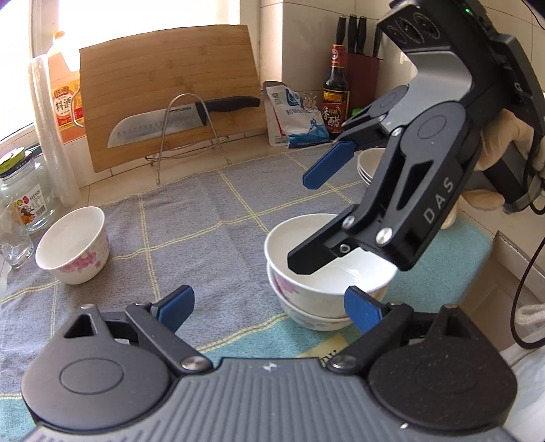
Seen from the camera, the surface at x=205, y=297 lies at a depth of 25.1 cm.
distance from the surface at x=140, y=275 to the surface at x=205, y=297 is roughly 9.0 cm
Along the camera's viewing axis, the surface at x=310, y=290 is 16.5 cm out.
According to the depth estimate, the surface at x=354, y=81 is 54.8 cm from the camera.
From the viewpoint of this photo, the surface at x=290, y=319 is 23.7 cm away.
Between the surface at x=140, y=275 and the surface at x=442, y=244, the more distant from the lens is the surface at x=442, y=244.
